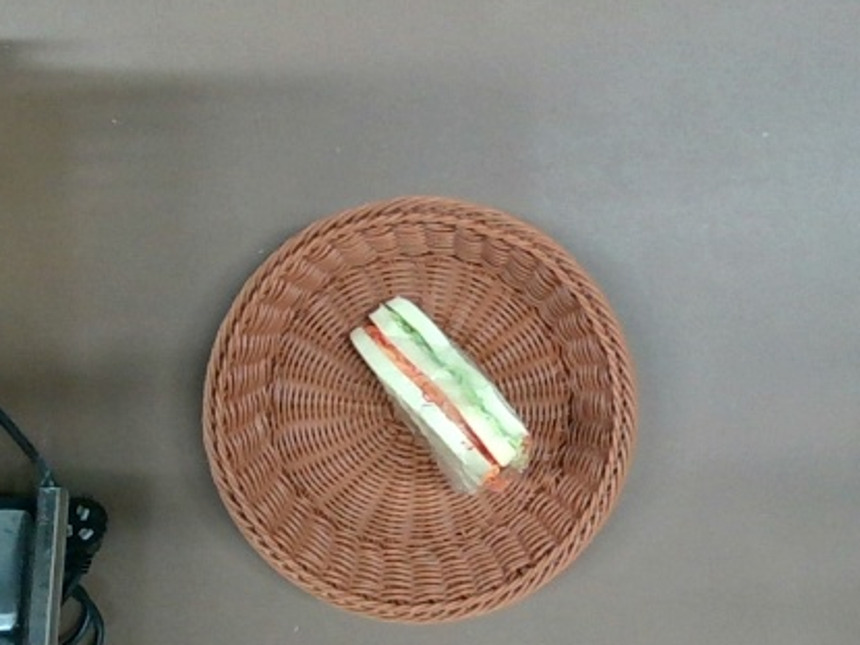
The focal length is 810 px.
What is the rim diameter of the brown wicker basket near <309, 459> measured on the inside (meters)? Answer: ~0.27 metres
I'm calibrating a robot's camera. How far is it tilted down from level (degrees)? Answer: ~85°
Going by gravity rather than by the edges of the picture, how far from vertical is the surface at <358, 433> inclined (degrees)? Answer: ~88°
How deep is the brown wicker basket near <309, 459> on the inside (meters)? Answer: ~0.04 metres
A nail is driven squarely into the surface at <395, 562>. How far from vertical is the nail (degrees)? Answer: ~45°
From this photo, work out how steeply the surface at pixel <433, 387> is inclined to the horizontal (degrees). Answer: ~37°
